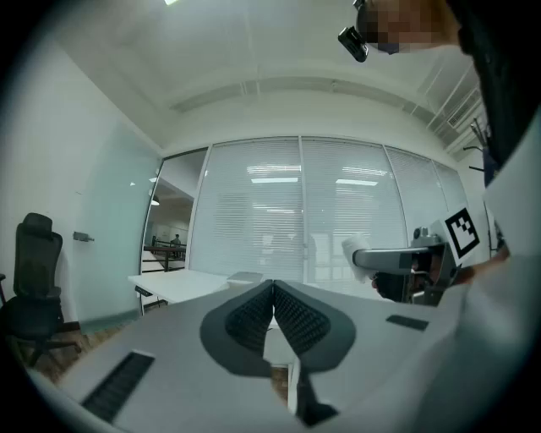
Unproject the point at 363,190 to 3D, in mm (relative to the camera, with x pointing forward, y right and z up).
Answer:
(1038, 869, 245)

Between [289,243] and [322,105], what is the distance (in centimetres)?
183.6

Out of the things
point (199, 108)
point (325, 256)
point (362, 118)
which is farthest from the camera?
point (199, 108)

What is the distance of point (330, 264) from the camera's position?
94.2 cm

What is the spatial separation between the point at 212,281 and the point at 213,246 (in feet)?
1.170

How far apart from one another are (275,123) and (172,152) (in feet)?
4.862

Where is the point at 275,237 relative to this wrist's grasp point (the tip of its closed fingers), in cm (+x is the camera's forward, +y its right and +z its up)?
(94.6, 2.9, -11.9)

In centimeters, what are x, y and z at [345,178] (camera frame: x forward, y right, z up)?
(108.8, 71.0, 36.9)

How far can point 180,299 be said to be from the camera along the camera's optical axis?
44.3cm

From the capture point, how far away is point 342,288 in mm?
878

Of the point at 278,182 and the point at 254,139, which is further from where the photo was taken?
the point at 254,139

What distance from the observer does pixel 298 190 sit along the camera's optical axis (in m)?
1.119

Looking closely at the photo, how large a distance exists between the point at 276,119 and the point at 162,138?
5.822 ft

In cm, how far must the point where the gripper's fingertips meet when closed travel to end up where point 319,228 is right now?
99.3

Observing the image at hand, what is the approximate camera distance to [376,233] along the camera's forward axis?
0.936 m

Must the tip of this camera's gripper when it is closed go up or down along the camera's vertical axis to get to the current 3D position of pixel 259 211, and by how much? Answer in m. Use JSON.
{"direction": "up", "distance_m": 0.103}

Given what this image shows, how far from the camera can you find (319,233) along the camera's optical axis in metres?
1.008

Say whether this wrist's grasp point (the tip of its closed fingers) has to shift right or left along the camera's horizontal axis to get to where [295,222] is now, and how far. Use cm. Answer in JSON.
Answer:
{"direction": "right", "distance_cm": 20.0}

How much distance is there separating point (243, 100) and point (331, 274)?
249.6 cm

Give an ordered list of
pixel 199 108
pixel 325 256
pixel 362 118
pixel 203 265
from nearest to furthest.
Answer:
pixel 325 256 < pixel 203 265 < pixel 362 118 < pixel 199 108

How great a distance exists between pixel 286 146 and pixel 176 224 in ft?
9.950

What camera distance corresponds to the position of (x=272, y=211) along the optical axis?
110.8 cm

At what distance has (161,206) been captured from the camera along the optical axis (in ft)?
9.321

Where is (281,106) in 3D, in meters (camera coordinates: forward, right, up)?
(1.384, 0.149, 1.476)

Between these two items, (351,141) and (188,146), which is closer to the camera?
(351,141)

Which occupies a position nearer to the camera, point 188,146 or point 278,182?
point 278,182

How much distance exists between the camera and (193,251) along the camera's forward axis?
3.665ft
